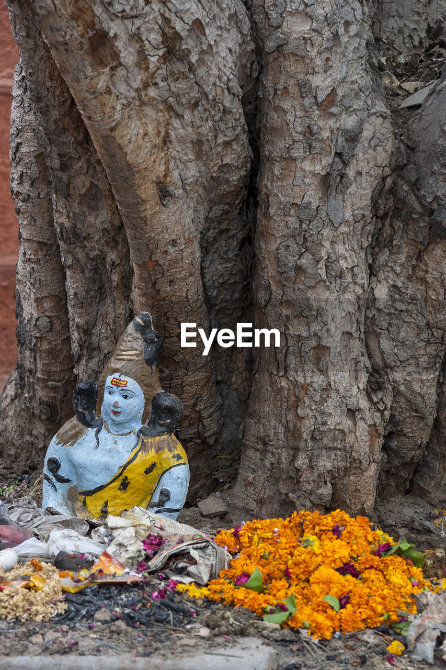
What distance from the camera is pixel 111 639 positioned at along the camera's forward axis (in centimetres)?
242

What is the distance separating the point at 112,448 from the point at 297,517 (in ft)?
3.25

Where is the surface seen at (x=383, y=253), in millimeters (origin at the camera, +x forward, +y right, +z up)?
(3660, 878, 445)

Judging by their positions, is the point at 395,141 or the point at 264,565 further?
the point at 395,141

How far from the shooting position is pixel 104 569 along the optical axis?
278 cm

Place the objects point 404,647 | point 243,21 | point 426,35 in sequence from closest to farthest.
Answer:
point 404,647, point 243,21, point 426,35

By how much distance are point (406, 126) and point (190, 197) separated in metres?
1.24

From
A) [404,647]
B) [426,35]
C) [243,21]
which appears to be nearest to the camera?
[404,647]

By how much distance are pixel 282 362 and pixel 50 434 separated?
1.80 meters

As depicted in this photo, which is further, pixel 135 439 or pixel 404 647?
pixel 135 439

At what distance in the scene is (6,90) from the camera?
6.19 metres

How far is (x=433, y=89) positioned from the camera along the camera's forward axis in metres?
3.59

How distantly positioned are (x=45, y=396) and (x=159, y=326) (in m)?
1.21

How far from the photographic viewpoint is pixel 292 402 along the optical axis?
3658 millimetres

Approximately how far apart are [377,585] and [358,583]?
8 cm

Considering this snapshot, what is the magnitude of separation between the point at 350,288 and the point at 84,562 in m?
1.91

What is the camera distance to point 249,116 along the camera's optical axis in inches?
146

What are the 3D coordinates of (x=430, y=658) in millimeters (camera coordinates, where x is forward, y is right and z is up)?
(2465, 764, -1189)

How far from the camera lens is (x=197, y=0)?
10.1ft

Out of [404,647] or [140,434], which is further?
[140,434]

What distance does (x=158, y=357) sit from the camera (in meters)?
3.46

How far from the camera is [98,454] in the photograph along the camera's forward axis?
3.42 metres

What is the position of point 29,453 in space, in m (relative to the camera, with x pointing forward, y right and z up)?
(4.66, -1.35, -0.82)
